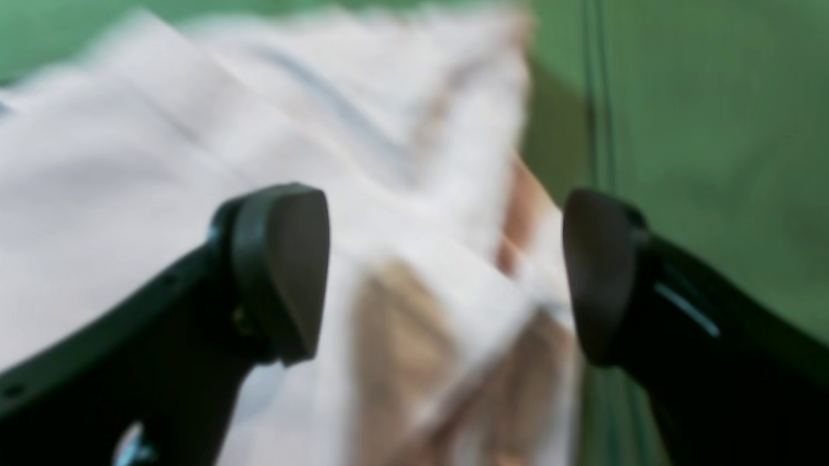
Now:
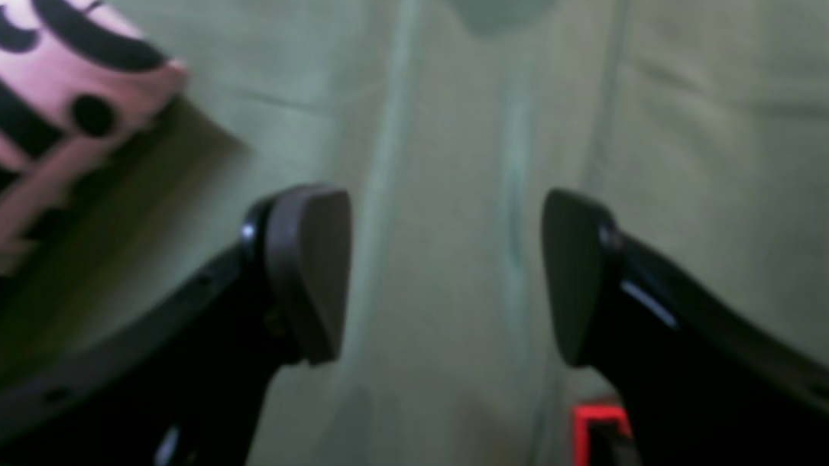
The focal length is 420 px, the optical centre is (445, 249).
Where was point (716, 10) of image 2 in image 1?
out of view
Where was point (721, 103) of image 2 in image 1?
out of view
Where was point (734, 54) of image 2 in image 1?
out of view
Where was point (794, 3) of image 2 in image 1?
out of view
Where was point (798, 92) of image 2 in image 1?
out of view
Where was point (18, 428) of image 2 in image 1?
on the gripper
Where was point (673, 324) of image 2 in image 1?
on the gripper
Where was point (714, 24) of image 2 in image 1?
out of view
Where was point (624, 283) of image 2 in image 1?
on the gripper
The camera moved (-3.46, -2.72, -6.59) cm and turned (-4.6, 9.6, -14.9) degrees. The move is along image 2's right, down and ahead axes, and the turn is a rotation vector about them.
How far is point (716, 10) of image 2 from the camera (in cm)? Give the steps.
Match in image 1: out of view, so can't triangulate
Depth ≈ 27.3 cm
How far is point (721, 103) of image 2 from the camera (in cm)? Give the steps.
Match in image 1: out of view, so can't triangulate
Depth ≈ 26.5 cm
